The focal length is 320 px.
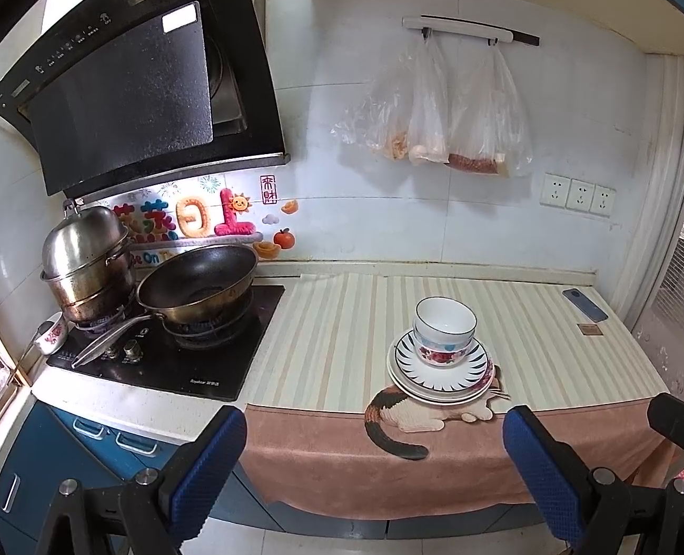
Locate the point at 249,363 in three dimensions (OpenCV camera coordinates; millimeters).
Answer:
(-194, 174, 637)

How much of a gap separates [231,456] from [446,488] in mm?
530

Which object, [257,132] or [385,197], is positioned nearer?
[257,132]

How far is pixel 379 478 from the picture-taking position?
456 millimetres

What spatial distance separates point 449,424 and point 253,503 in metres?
0.570

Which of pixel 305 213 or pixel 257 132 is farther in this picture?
pixel 305 213

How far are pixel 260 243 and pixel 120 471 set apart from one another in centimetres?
89.1

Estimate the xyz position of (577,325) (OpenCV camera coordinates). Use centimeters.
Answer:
(61.0, 11.0, 67.1)

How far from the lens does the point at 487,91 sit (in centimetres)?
57.5

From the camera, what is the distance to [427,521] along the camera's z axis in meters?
0.679

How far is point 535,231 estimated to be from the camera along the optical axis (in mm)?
794

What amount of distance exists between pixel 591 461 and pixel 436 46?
0.937m

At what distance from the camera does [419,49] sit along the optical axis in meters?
0.566

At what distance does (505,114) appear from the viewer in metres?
0.580

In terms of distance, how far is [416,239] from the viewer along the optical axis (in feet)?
2.815

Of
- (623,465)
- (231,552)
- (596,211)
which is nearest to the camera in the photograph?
(623,465)

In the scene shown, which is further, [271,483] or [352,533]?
[352,533]

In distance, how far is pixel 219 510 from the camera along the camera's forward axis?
31.03 inches

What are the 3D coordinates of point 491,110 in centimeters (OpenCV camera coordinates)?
(31.2, -37.5, 58.5)

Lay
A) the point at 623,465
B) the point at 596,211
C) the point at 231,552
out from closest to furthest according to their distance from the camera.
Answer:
the point at 623,465 < the point at 596,211 < the point at 231,552

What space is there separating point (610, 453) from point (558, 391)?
0.630 feet

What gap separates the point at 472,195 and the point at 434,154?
0.685 ft

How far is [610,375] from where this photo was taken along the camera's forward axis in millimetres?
514
